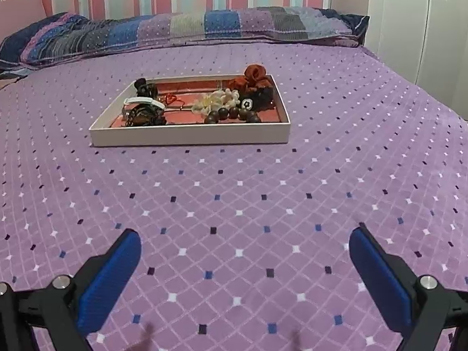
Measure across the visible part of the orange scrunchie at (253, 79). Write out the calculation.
Physical size ≈ 9.0 cm
Edges: (227, 87), (266, 73)
Size in pixels = √((266 − 227)² + (87 − 73)²) = 41 px
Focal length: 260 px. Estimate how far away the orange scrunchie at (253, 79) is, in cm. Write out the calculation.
Depth = focal length × physical size / size in pixels = 260 × 9.0 / 41 = 57.1 cm
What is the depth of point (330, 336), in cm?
14.9
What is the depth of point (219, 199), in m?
0.285
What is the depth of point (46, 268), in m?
0.184
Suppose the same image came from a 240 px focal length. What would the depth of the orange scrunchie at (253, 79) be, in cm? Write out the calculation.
Depth = focal length × physical size / size in pixels = 240 × 9.0 / 41 = 52.7 cm
